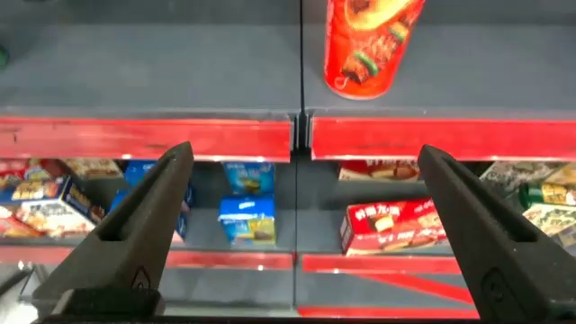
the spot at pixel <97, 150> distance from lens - 0.288 m.
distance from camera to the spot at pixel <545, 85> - 0.276 m.
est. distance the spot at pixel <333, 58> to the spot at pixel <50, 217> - 0.603 m.
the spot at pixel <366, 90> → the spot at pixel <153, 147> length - 0.207 m.
